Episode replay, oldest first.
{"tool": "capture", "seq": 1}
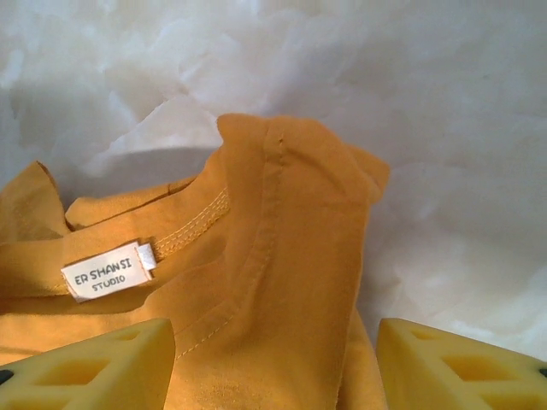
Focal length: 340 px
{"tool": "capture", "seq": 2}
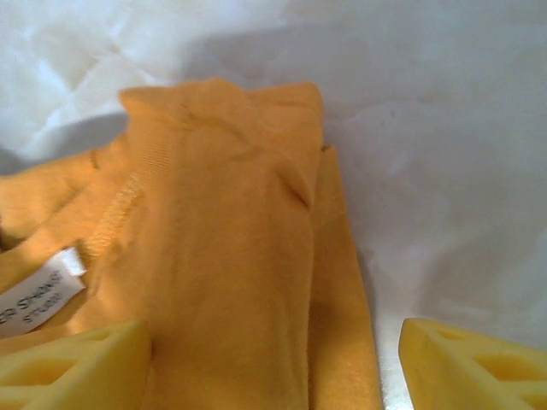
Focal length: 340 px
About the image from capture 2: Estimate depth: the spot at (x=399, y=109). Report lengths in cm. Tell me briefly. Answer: 10.0cm from the camera.
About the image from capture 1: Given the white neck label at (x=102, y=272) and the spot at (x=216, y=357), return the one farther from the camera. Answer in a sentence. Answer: It would be the white neck label at (x=102, y=272).
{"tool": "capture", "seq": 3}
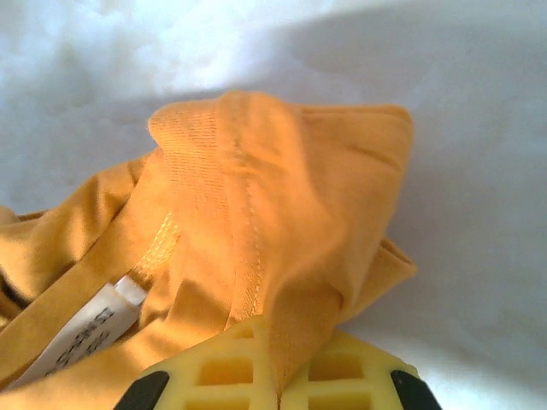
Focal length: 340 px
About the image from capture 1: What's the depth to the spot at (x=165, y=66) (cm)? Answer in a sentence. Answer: It's 16.6cm away.
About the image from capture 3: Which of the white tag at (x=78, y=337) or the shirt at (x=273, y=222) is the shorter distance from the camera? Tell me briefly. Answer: Should be the shirt.
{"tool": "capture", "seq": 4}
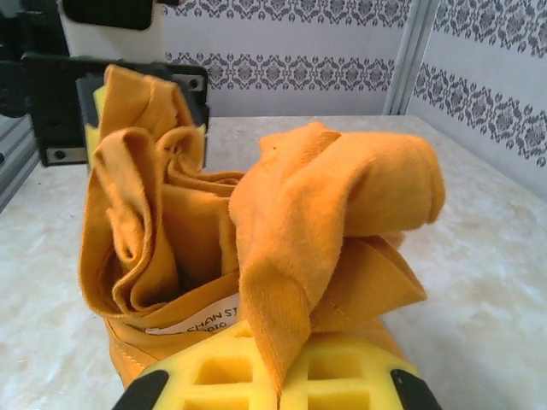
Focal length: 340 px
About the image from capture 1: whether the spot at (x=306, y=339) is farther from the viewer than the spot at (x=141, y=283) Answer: no
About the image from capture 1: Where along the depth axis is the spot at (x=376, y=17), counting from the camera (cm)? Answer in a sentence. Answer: It's about 13.3cm away.
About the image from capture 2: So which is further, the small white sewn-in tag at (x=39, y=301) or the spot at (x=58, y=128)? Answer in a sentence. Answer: It's the spot at (x=58, y=128).
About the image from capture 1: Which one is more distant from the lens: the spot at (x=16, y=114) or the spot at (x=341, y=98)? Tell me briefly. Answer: The spot at (x=16, y=114).
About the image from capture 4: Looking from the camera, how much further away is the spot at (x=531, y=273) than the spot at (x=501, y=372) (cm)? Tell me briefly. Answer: Around 9.5cm, I think.
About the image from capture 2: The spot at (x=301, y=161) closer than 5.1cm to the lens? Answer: no
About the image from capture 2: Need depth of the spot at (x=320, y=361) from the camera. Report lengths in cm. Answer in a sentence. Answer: It's roughly 10.4cm from the lens.
